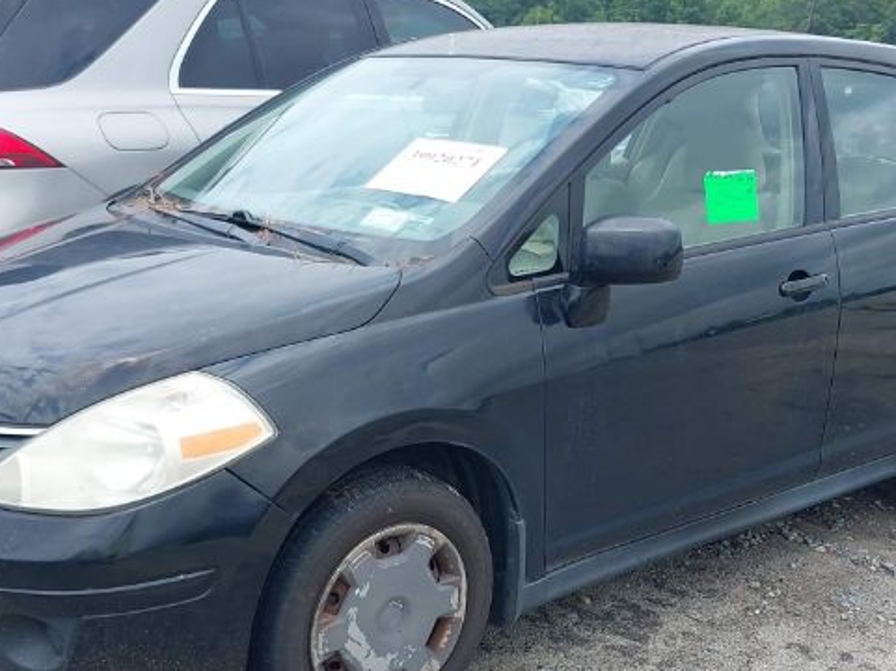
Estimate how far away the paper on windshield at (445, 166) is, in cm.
374.4
